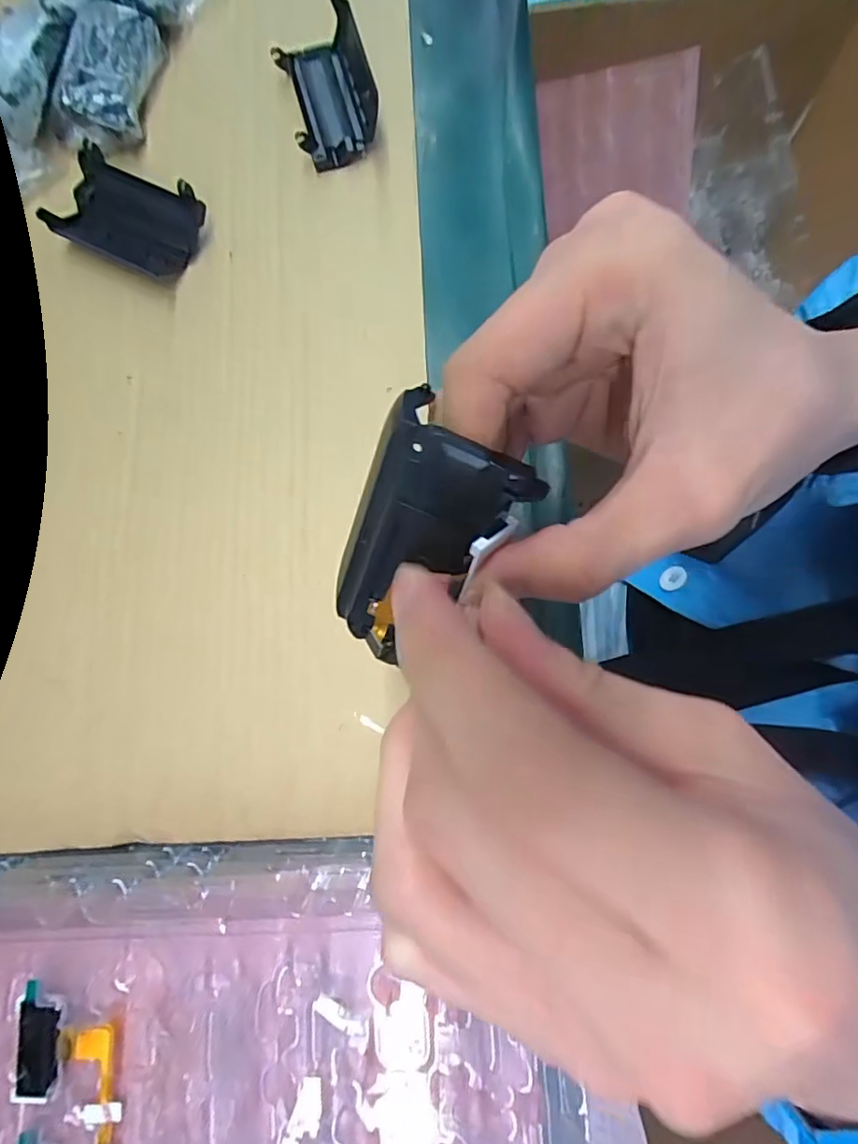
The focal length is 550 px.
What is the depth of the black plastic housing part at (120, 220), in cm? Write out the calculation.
Opposite edges: (37, 209), (182, 273)
Actual size ≈ 8.2 cm
Size in the image = √((182 − 37)² + (273 − 209)²) = 158 px
Distance from the camera = focal length × actual size ÷ size in the image = 550 × 8.2 ÷ 158 = 28.5 cm
